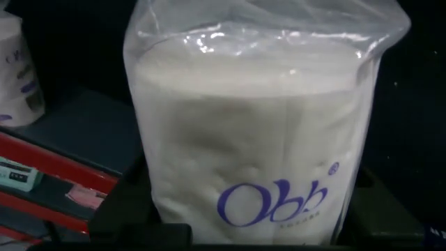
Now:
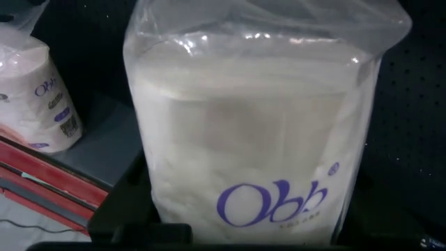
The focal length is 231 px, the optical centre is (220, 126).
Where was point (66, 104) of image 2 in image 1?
[33, 78]
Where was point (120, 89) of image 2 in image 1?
[84, 73]
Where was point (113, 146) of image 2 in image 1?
[77, 123]
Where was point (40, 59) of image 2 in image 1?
[13, 30]
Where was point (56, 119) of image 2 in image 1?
[22, 90]
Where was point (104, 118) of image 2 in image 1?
[68, 98]
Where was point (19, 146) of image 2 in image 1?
out of view
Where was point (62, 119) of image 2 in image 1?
[28, 91]
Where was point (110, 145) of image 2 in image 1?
[74, 122]
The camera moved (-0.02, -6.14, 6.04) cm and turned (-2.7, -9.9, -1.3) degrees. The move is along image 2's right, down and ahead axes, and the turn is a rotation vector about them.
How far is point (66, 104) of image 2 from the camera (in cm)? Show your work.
Match in image 1: (33, 78)
Lens distortion: small
Without the rotation = (33, 78) rotated by (2.7, 9.9, 1.3) degrees = (91, 69)
Disparity in y = 69 - 104 = -35 px
Pixels from centre = 69 - 126 = -57 px
Depth = (focal length * move down - pixels from centre * move ahead) / disparity = (231 * (-6.14) - (-57) * 6.04) / (-35) = (-1418.34 - (-344.28)) / (-35) = -1074.06 / (-35) = 30.7 cm
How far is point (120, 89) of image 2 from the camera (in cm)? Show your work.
Match in image 1: (84, 73)
Lens distortion: small
Without the rotation = (84, 73) rotated by (2.7, 9.9, 1.3) degrees = (133, 64)
Disparity in y = 64 - 89 = -25 px
Pixels from centre = 64 - 126 = -62 px
Depth = (focal length * move down - pixels from centre * move ahead) / disparity = (231 * (-6.14) - (-62) * 6.04) / (-25) = (-1418.34 - (-374.48)) / (-25) = -1043.86 / (-25) = 41.8 cm
